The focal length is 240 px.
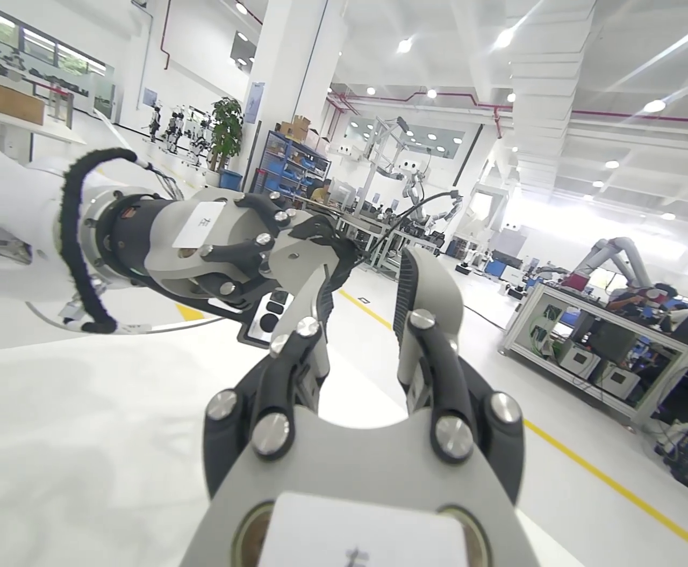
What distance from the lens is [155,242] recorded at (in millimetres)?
146

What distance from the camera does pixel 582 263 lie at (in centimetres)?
284.8

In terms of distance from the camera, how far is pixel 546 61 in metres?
3.356

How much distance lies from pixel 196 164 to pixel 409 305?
6.929 metres

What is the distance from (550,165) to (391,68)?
3.978 metres

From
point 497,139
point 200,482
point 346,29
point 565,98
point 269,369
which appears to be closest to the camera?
point 269,369

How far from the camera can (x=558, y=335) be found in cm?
272.1

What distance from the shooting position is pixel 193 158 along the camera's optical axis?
5446 millimetres

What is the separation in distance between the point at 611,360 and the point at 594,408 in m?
0.506

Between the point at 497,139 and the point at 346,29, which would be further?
the point at 497,139

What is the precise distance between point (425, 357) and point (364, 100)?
7.780 metres

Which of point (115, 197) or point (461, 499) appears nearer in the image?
point (461, 499)

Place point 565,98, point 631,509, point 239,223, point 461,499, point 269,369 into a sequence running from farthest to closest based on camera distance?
point 565,98, point 631,509, point 239,223, point 269,369, point 461,499

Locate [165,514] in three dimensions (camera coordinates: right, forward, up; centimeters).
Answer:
(-17.4, 20.8, -21.9)

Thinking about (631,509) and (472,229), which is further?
(472,229)

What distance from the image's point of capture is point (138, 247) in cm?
14.7

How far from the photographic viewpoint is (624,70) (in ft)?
11.378

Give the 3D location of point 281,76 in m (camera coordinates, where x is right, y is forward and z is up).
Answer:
(-1.527, 4.407, 3.479)

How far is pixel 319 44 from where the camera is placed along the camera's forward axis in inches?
177.27

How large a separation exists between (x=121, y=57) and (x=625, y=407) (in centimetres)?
955.7

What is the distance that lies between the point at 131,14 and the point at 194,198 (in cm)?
809.4

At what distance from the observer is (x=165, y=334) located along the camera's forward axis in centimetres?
39.2

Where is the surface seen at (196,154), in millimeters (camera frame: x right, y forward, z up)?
(-3797, 5393, 2488)
